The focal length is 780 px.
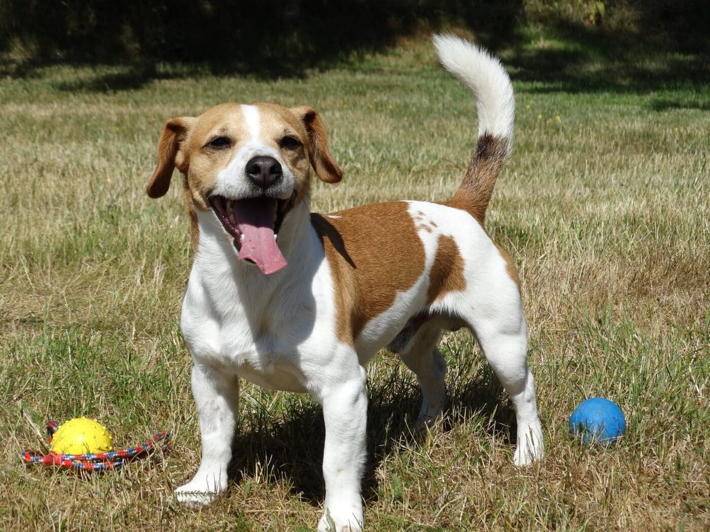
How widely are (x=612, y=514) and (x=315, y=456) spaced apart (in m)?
1.24

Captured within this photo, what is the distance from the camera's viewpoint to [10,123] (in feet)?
35.3

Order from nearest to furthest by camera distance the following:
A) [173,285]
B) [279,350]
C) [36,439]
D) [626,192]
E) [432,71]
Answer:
1. [279,350]
2. [36,439]
3. [173,285]
4. [626,192]
5. [432,71]

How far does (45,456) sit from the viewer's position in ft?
9.86

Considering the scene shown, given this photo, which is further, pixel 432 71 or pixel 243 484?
pixel 432 71

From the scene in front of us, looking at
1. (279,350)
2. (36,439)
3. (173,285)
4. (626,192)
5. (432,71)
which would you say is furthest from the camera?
(432,71)

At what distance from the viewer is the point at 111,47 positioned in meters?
20.9

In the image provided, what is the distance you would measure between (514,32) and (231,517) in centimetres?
2148

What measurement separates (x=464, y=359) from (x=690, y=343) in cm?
118

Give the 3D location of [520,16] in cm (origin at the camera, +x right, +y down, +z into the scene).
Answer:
(479, -724, 2252)

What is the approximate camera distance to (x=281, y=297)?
2.73 meters

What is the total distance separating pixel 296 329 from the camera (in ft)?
8.86

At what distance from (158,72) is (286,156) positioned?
16614 millimetres

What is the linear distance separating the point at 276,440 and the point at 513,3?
2230cm

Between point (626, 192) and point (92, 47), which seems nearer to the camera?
point (626, 192)

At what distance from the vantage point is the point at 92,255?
5.14 metres

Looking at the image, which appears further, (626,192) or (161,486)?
(626,192)

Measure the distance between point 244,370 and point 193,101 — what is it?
40.2ft

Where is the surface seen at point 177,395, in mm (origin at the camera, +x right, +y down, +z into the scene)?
(-809, 589, 3527)

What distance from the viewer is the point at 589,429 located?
10.4 ft

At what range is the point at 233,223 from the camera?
265 centimetres

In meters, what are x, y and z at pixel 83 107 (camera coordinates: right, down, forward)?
(-4.54, -2.66, 12.98)

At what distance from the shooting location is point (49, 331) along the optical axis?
4.27 metres
